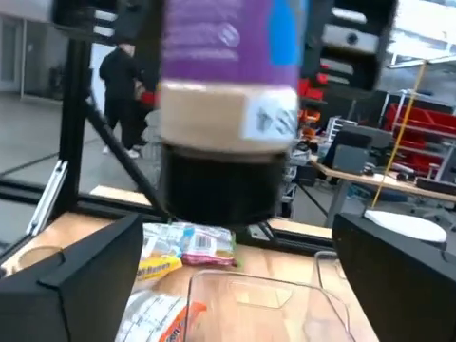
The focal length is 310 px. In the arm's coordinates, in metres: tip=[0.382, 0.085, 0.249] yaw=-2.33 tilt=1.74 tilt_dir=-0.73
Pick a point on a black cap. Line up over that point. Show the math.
Black cap: at (220, 185)
Where the gripper would land: below the picture
Offset right in the picture ≈ -0.010 m
Offset up in the picture ≈ -0.022 m (measured parallel to the ground, though from here the point appears above the landing spot)
Picture right, in the arm's axes = (cos(yaw), sin(yaw)) = (cos(-2.33), sin(-2.33)) = (-0.688, -0.725)
Picture up, in the arm's axes = (-sin(yaw), cos(yaw)) = (0.725, -0.688)
Move = offset right · picture right + offset up · picture up = -0.010 · (-0.688, -0.725) + (-0.022) · (0.725, -0.688) = (-0.009, 0.022) m
Target = tip + move = (0.382, 0.085) + (-0.009, 0.022) = (0.373, 0.107) m
Length of the move = √((-0.009)² + 0.022²) = 0.024 m
Lined up before moving (within 0.02 m)? 0.024 ≥ 0.02, so no
